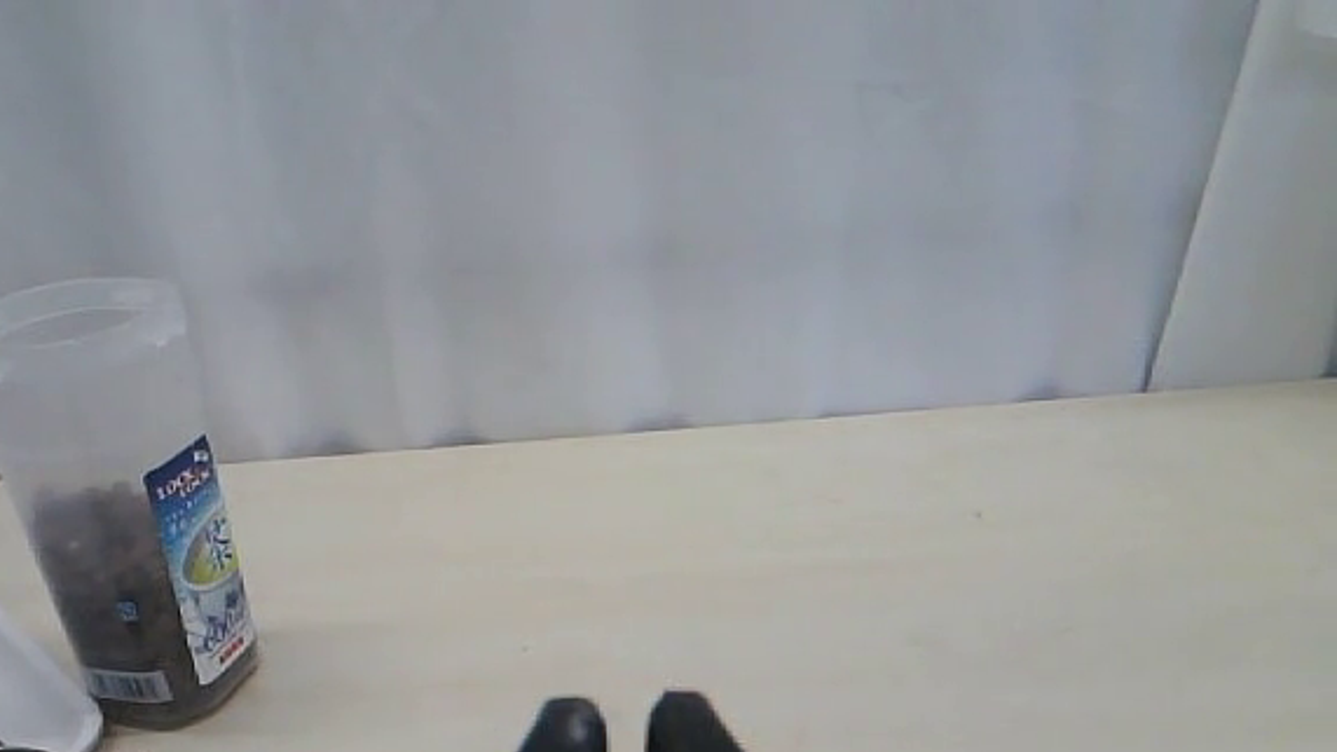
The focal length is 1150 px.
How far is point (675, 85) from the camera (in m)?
0.621
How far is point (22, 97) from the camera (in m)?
0.620
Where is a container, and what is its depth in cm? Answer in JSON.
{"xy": [76, 368], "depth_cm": 40.7}
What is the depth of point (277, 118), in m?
0.630
